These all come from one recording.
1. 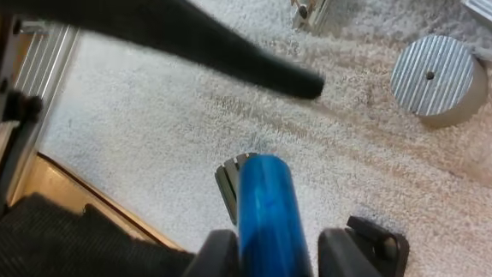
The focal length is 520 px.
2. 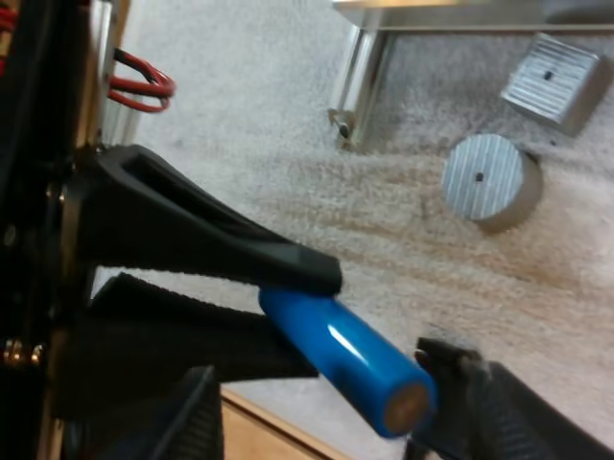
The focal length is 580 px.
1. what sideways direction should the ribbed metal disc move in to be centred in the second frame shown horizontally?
left
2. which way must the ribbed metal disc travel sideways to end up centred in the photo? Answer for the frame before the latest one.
left
